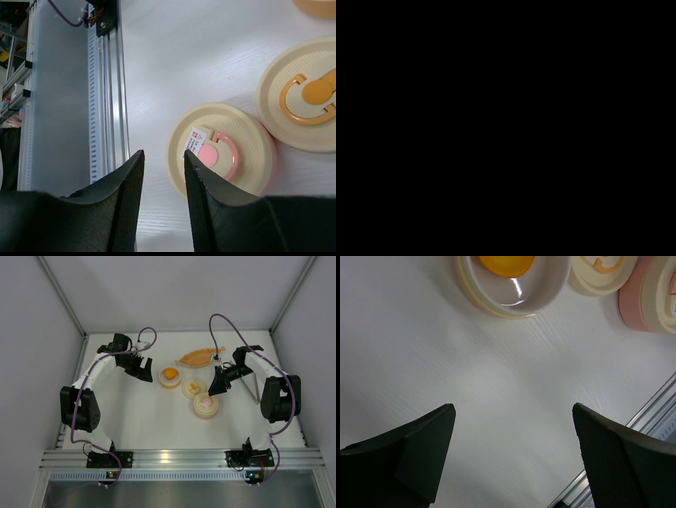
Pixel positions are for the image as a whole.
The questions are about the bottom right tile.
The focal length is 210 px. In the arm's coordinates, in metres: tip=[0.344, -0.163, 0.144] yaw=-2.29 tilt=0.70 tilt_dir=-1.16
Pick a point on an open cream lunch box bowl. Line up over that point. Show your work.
Open cream lunch box bowl: pixel (513, 300)
Spot straight below the gripper: (479, 374)
Gap right in the picture: about 0.047 m
Gap up in the picture: about 0.093 m
Picture right, in the arm's axes = (cos(yaw), sin(yaw)) = (cos(-2.29), sin(-2.29)) = (-0.659, -0.752)
Picture up, in the arm's axes = (-sin(yaw), cos(yaw)) = (0.752, -0.659)
Move = gap right * picture right + gap up * picture up = 0.047 * (-0.659, -0.752) + 0.093 * (0.752, -0.659) = (0.039, -0.097) m
New position = tip + move = (0.344, -0.163) + (0.039, -0.097) = (0.383, -0.260) m
Length of the move = sqrt(0.039^2 + (-0.097)^2) = 0.105 m
Lined up to begin with (within 0.02 m)? 0.105 >= 0.02, so no
